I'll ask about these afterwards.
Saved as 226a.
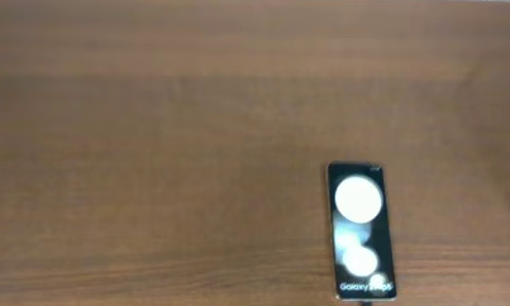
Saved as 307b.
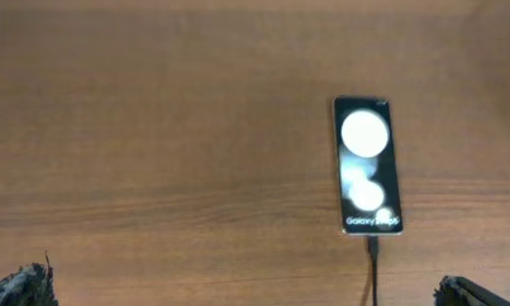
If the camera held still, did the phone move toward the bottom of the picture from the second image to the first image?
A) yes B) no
A
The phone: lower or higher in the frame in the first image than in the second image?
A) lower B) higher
A
